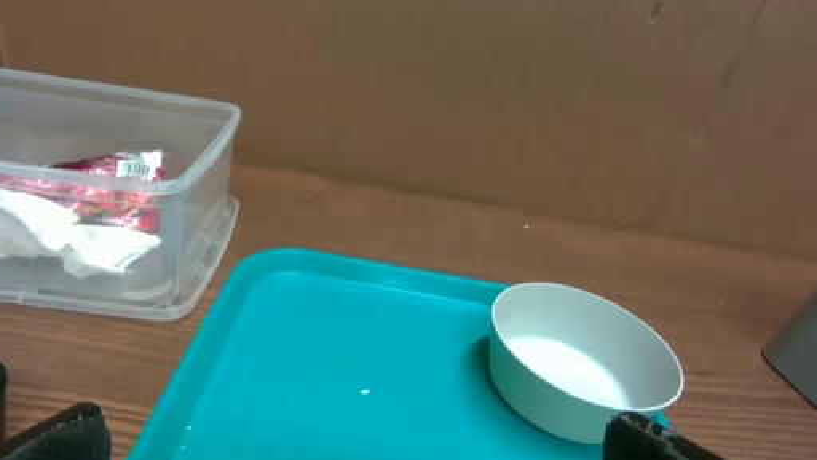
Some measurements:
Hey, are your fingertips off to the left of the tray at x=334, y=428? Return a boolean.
False

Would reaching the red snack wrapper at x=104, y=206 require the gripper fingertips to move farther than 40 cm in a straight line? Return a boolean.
False

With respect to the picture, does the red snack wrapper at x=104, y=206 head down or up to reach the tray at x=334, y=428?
Down

